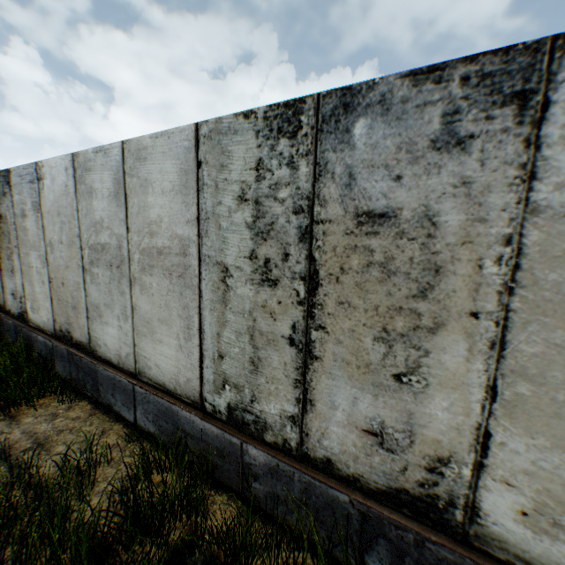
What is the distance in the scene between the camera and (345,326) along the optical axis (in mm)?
2107

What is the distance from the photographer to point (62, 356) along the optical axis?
4.85 m

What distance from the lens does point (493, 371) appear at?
1658mm

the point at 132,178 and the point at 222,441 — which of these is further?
the point at 132,178

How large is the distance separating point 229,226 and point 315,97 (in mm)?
1220

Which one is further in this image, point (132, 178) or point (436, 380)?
point (132, 178)

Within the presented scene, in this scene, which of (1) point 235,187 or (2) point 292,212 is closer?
(2) point 292,212

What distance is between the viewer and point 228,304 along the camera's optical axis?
8.87 feet

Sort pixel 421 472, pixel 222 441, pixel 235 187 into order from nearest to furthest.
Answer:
pixel 421 472
pixel 235 187
pixel 222 441

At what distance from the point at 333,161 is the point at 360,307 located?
1059 millimetres

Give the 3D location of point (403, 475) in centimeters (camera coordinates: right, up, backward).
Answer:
(86, -138, -202)

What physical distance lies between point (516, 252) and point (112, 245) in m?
4.06

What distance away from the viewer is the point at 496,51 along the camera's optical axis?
1.47m

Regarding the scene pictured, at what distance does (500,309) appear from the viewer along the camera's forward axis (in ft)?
5.26

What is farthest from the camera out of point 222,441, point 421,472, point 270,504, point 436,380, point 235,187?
point 222,441

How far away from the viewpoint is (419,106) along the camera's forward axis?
5.52 ft

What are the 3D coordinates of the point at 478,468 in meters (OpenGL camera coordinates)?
(1.23, -1.16, -1.76)

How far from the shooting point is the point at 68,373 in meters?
4.81

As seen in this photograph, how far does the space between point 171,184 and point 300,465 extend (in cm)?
295

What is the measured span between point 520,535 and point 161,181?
3.96 metres

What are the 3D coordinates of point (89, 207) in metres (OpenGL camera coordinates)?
(-2.60, 1.02, -3.81)

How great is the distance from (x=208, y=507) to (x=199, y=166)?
344cm

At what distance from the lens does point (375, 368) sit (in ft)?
6.66
